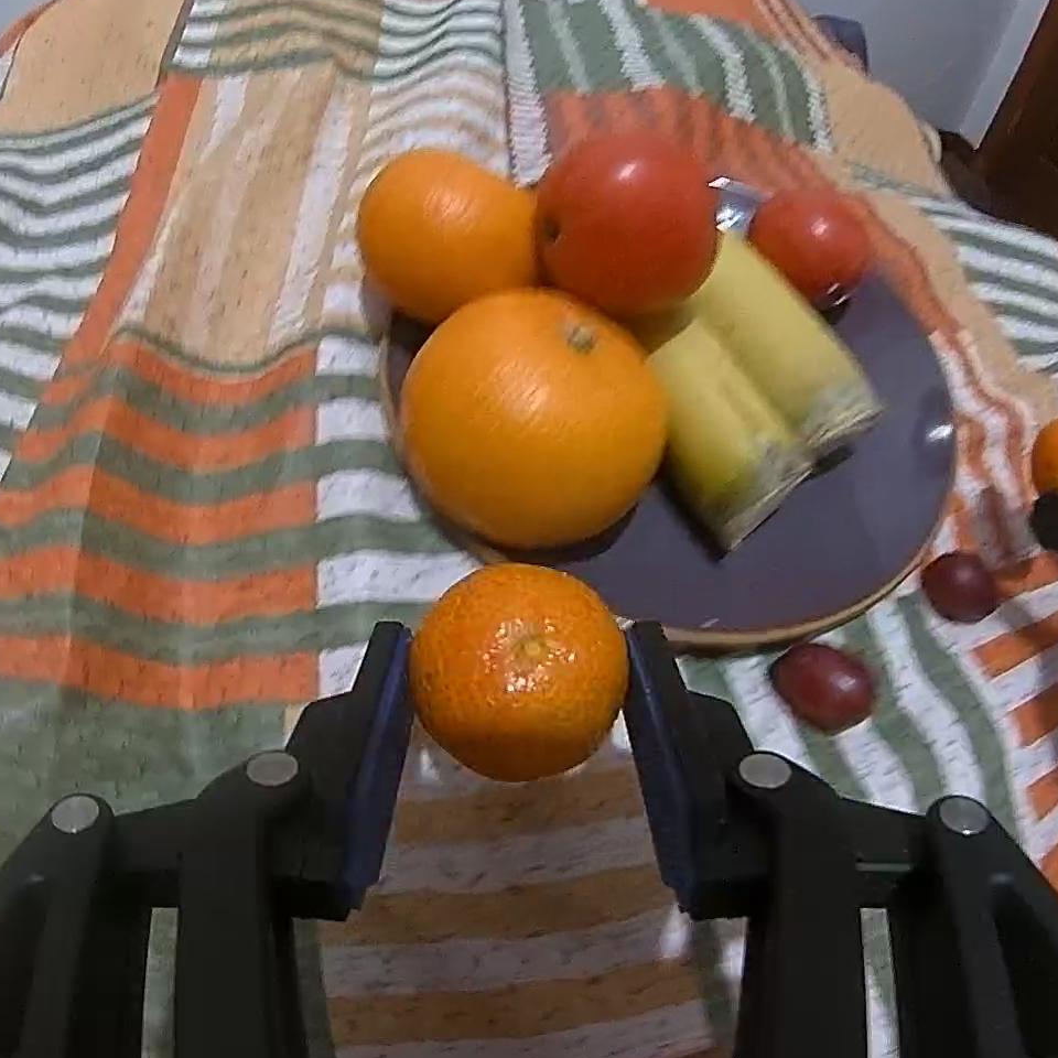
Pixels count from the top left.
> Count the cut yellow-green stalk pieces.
two
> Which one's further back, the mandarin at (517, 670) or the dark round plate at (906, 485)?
the dark round plate
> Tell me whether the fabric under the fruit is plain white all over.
No, it has stripes in several colours.
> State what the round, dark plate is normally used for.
holding or serving food
